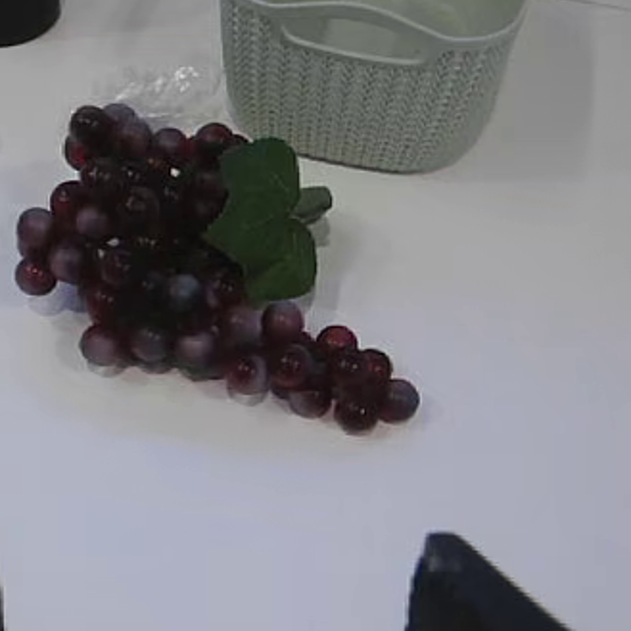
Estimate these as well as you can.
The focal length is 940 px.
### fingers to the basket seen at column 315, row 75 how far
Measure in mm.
387mm

